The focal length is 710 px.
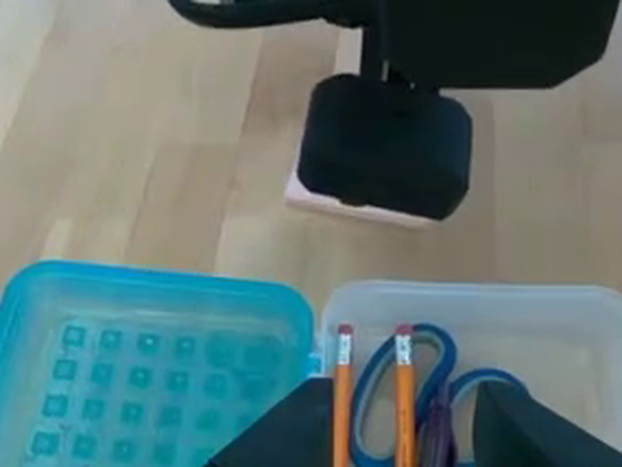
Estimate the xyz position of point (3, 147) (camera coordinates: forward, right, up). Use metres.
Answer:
(0.424, -0.179, 0.049)

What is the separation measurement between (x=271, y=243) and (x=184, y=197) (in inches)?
2.32

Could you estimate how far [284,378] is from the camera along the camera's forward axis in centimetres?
31.7

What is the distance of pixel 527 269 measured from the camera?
1.121ft

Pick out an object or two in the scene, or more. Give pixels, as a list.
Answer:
- clear plastic pencil box (596,365)

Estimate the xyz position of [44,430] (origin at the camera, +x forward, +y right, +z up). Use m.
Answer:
(0.304, -0.115, -0.086)

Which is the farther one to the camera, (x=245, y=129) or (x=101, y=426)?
(x=245, y=129)

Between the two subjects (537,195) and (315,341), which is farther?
(537,195)

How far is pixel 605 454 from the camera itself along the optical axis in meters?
0.075

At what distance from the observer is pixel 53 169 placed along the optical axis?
411mm

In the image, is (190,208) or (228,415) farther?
(190,208)

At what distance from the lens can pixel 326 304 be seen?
13.51 inches

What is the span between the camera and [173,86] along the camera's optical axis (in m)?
0.438

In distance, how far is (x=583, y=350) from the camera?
0.307m

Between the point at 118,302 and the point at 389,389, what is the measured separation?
129mm

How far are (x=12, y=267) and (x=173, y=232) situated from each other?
8.6 cm

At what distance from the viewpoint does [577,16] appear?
0.175 metres

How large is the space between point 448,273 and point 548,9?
0.186 meters
